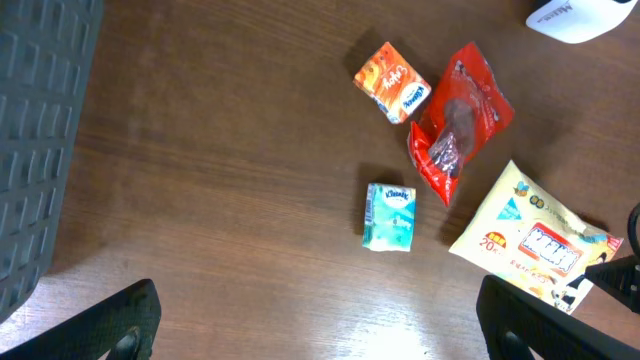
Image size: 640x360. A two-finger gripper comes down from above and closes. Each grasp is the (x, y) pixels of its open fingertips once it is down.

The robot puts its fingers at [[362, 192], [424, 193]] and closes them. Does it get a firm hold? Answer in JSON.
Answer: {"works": false, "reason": "blocked"}

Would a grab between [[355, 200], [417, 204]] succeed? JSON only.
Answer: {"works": true}

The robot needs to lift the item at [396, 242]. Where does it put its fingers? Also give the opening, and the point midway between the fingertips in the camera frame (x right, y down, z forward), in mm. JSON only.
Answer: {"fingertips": [[349, 207], [418, 218]], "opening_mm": 89, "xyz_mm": [77, 39, 388]}

